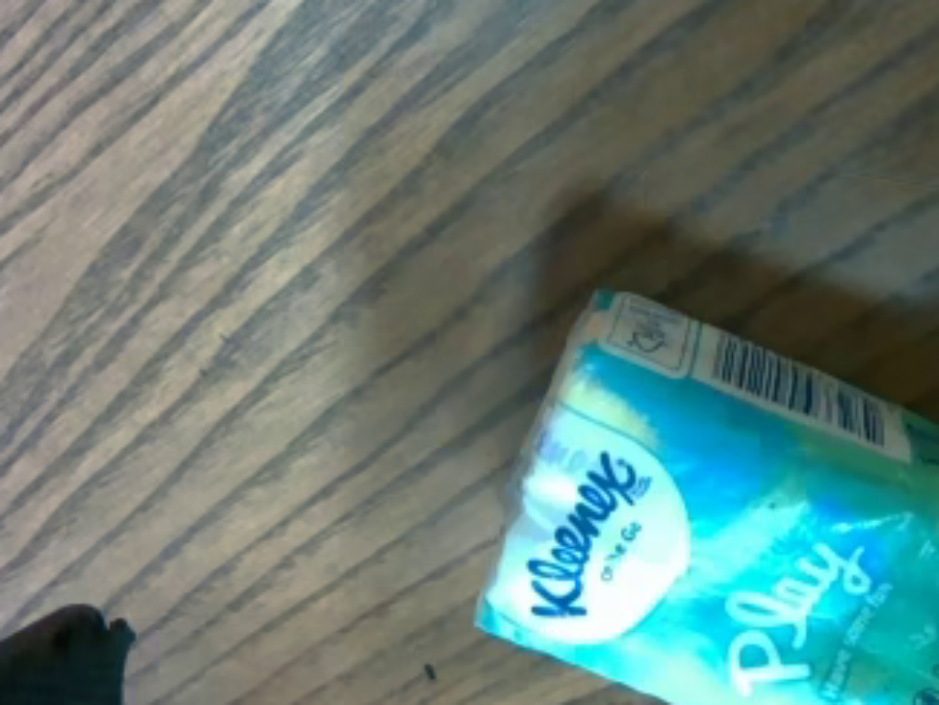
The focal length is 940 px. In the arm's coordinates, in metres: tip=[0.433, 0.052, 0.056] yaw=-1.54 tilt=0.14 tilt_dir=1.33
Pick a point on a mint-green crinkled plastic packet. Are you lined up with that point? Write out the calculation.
Mint-green crinkled plastic packet: at (784, 556)
Spot straight below the gripper: (647, 479)
Offset right in the picture ≈ 0.019 m
Offset up in the picture ≈ -0.010 m
Picture right, in the arm's axes = (cos(yaw), sin(yaw)) = (cos(-1.54), sin(-1.54)) = (0.031, -1.000)
Picture up, in the arm's axes = (-sin(yaw), cos(yaw)) = (1.000, 0.031)
Move = offset right × picture right + offset up × picture up = 0.019 × (0.031, -1.000) + (-0.010) × (1.000, 0.031) = (-0.009, -0.019) m
Goal = tip + move = (0.433, 0.052) + (-0.009, -0.019) = (0.424, 0.033) m
Distance to move = √((-0.009)² + (-0.019)²) = 0.021 m
Lined up (within 0.02 m)? 0.021 ≥ 0.02, so no
